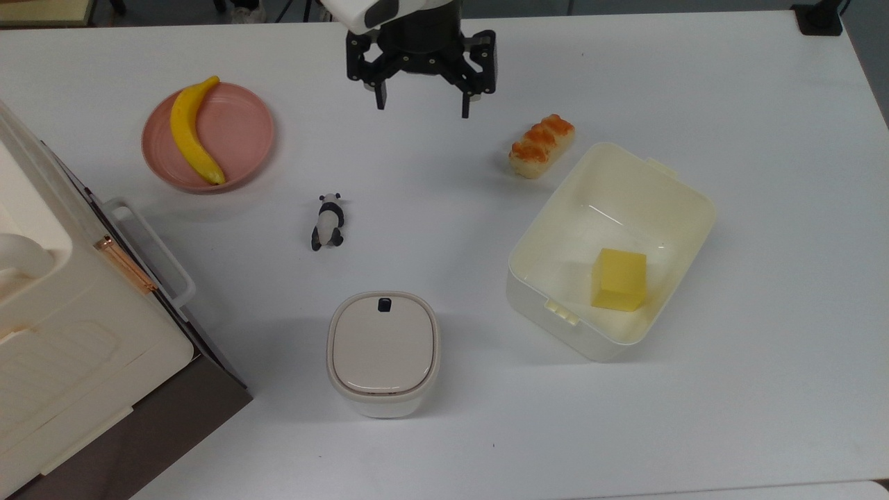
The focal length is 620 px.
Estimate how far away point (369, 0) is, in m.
0.471
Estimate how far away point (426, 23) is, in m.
0.527
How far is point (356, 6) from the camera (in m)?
0.473
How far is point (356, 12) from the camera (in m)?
0.472
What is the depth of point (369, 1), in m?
0.471
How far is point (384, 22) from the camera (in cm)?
54.3
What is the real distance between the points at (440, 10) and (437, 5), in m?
0.006
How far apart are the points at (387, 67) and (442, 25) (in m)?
0.090
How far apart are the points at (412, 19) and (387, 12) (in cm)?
3.8
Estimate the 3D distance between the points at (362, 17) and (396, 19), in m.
0.057
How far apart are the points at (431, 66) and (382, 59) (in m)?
0.059
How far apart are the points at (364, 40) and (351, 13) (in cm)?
12.5
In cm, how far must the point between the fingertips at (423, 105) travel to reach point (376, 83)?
6.4
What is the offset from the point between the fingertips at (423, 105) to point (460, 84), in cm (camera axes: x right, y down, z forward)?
4.0, -0.9, -5.5
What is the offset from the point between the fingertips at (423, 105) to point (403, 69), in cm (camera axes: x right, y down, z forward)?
-1.8, -2.2, -6.3
